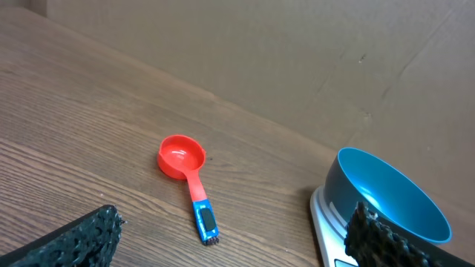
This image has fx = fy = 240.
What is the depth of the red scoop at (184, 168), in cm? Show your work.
True size ≈ 5.7 cm
Edges: (175, 178), (203, 150)
Size in the image = √((203 − 175)² + (178 − 150)²) = 40 px
Distance = focal length × true size ÷ size in the image = 240 × 5.7 ÷ 40 = 34.2 cm
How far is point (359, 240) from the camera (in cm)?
9.0
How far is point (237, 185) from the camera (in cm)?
36.7
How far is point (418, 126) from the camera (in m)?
0.608
